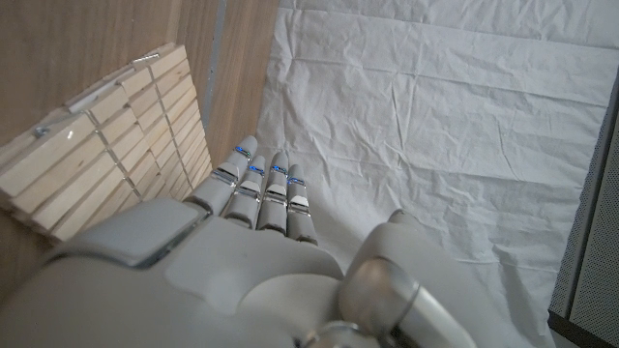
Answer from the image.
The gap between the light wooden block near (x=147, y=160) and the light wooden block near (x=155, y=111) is 1.7 cm.
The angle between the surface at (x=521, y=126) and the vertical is 1 deg.
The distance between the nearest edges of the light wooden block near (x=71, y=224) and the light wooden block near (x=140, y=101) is 3.5 cm.
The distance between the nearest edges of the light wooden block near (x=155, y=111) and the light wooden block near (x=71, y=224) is 3.2 cm.
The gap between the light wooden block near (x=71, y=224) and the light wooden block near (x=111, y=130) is 1.6 cm.
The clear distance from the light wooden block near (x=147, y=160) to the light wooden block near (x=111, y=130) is 2.5 cm.
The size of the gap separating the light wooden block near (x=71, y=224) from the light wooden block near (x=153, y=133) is 3.0 cm.
